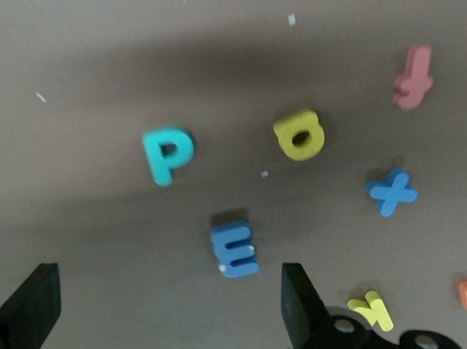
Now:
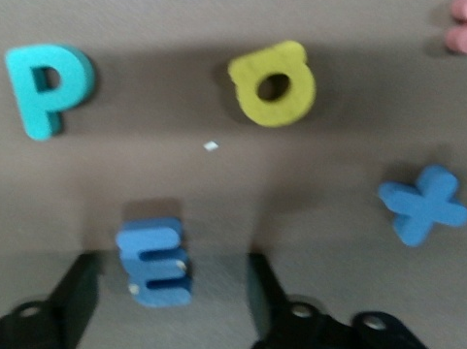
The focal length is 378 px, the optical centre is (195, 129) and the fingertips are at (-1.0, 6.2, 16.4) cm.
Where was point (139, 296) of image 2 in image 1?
[226, 271]
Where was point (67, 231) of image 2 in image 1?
[179, 236]
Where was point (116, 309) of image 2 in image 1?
[211, 283]
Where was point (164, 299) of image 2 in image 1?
[242, 271]
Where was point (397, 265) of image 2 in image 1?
[380, 229]
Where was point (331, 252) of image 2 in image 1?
[341, 228]
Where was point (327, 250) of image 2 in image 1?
[338, 227]
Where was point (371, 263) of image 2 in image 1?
[365, 230]
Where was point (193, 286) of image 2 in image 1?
[258, 260]
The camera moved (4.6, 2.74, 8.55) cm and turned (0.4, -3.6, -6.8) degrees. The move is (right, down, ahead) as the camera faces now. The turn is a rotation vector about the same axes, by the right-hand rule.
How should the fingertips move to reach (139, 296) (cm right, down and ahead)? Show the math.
Same point in image 1: (226, 271)
Lens distortion: small
Corrected for the turn = (226, 271) rotated by (-0.4, 3.6, 6.8) degrees = (233, 279)
Parallax in x = 233 − 139 = 94 px
Pixels from centre = 233 − 195 = 38 px
Depth = (focal length × move right − pixels from centre × move ahead) / parallax = (378 × 4.6 − 38 × 8.55) / 94 = (1738.8 − 324.9) / 94 = 1413.9 / 94 = 15.0 cm
Right of the camera = (x − centre x) × depth / focal length = (139 − 195) × 15.0 / 378 = -2.2 cm
Down from the camera = (y − centre y) × depth / focal length = (296 − 129) × 15.0 / 378 = 6.6 cm
Offset = (right, down, depth) − fingertips = (-2.2, 6.6, 15.0) − (-1.0, 6.2, 16.4) = (-1.2, 0.4, -1.4) cm
Between the fingers? yes
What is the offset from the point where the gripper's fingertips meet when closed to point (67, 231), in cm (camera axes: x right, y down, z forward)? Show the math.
Same point in image 1: (179, 236)
Lens distortion: small
Corrected for the turn = (179, 236) rotated by (-0.4, 3.6, 6.8) degrees = (190, 237)
Parallax in x = 190 − 67 = 123 px
Pixels from centre = 190 − 195 = -5 px
Depth = (focal length × move right − pixels from centre × move ahead) / parallax = (378 × 4.6 − (-5) × 8.55) / 123 = (1738.8 − (-42.75)) / 123 = 1781.55 / 123 = 14.5 cm
Right of the camera = (x − centre x) × depth / focal length = (67 − 195) × 14.5 / 378 = -4.9 cm
Down from the camera = (y − centre y) × depth / focal length = (231 − 129) × 14.5 / 378 = 3.9 cm
Offset = (right, down, depth) − fingertips = (-4.9, 3.9, 14.5) − (-1.0, 6.2, 16.4) = (-3.9, -2.3, -1.9) cm
Between the fingers? no
